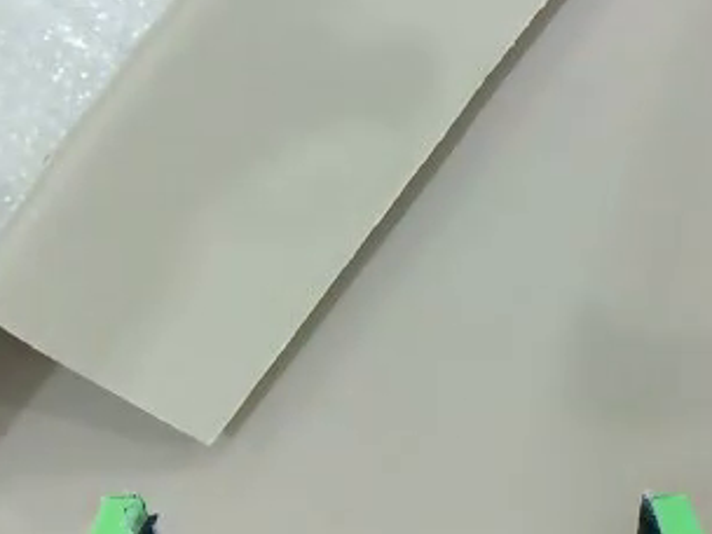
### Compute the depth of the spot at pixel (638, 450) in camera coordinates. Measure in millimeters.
361 millimeters

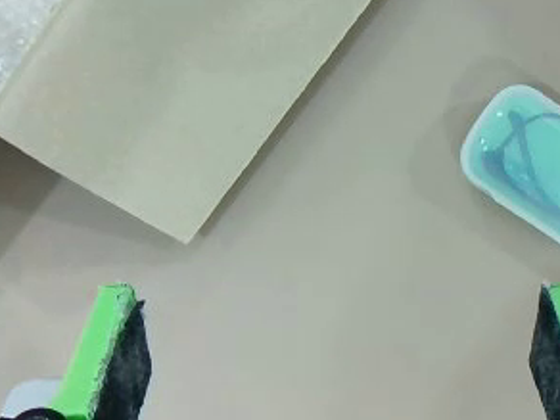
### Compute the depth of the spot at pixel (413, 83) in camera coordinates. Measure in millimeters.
371 millimeters

